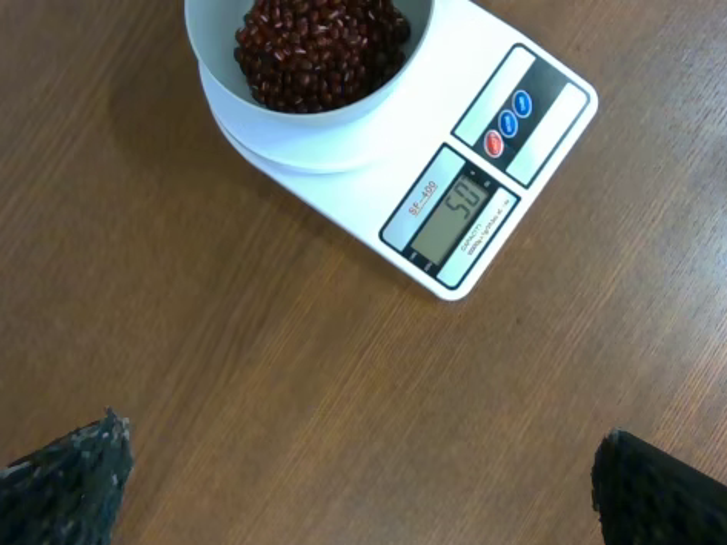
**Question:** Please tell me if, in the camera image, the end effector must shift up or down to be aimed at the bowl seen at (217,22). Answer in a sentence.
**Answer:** For the fingers to point right at the bowl, the wrist-cam view says move up.

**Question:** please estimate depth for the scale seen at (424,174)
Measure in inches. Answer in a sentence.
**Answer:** From the viewpoint of this photo, the scale is 11.4 inches away.

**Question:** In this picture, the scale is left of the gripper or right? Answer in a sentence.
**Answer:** In the photo, the scale is found to the right of the gripper.

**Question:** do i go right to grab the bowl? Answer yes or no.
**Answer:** No

